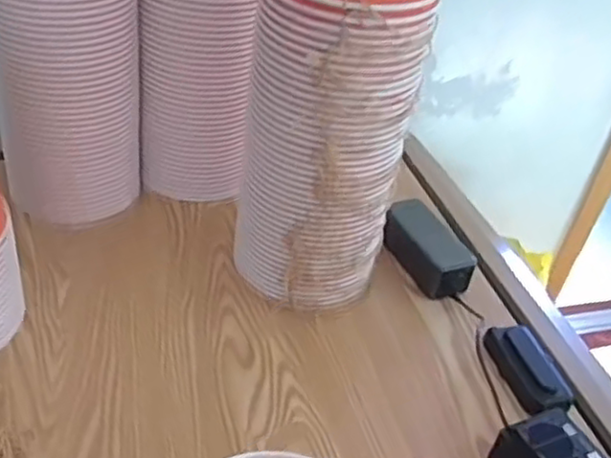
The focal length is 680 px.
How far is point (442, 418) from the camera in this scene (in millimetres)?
673

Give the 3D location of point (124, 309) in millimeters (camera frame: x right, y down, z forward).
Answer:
(-198, 88, 725)

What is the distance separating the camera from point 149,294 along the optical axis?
748mm

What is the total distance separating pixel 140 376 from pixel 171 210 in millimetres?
274

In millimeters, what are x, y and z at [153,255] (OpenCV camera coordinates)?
(-185, 32, 806)

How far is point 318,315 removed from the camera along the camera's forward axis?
75.3 centimetres

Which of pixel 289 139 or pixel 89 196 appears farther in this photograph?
pixel 89 196

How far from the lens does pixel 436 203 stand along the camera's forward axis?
3.136 feet

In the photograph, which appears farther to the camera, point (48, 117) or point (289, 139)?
point (48, 117)

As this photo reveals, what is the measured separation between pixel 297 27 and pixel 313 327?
1.045 ft

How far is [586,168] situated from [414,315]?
2.706 feet

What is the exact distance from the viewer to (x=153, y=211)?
86.9cm

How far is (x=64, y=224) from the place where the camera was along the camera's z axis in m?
0.80

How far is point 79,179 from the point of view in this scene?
0.79 m

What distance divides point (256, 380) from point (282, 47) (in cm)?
31.9

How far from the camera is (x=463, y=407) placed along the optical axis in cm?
68.7

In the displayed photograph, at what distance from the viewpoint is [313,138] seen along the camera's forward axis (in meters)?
0.63

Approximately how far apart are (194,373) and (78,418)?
119 millimetres

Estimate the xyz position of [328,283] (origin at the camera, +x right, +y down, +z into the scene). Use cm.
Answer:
(2.1, 5.8, 73.5)

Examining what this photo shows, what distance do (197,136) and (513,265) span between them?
43.2 centimetres
